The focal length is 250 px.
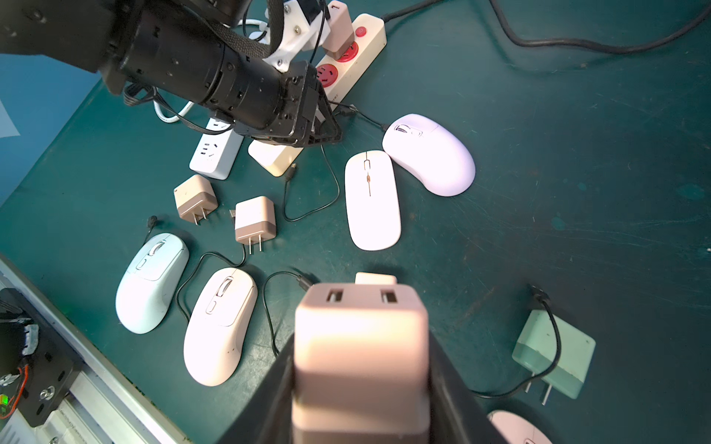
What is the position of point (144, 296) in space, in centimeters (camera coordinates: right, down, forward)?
(-24.0, 9.0, 28.4)

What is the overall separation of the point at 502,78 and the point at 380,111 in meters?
0.16

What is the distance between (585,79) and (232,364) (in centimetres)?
50.4

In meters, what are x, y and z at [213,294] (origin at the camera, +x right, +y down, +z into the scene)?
(-0.154, 0.085, 0.272)

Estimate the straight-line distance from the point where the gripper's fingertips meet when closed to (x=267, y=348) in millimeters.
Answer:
216

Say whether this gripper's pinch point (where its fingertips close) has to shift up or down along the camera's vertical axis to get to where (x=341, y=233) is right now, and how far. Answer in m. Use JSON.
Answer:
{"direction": "up", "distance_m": 0.027}

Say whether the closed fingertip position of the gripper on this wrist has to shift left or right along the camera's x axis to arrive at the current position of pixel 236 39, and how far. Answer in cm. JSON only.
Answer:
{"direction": "left", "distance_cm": 8.8}

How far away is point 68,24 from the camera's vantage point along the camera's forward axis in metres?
0.13

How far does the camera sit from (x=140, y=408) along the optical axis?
0.899ft

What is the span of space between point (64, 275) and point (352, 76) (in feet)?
1.60

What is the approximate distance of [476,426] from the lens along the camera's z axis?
2.39 inches

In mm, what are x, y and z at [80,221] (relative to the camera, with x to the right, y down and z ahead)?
(-426, 14, 386)

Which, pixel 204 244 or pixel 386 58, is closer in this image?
pixel 204 244

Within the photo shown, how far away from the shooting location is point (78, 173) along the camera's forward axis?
42.3 cm

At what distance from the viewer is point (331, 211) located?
12.09 inches

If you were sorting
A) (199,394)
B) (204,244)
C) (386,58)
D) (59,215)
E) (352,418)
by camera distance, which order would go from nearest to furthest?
(352,418) → (199,394) → (204,244) → (386,58) → (59,215)

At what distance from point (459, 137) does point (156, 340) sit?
431 millimetres

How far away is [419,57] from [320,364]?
0.39 metres

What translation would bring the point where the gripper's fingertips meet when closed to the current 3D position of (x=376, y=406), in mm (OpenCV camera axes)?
(6, 1, -25)

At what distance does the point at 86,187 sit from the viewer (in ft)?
1.34

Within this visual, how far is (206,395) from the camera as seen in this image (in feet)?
0.87

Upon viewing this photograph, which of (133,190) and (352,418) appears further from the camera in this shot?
(133,190)

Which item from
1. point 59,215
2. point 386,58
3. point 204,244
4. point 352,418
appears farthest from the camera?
point 59,215

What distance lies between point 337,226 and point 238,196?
0.488 ft

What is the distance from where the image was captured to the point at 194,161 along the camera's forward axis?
34.2 centimetres

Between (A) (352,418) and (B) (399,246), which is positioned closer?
(A) (352,418)

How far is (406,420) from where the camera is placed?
0.07 meters
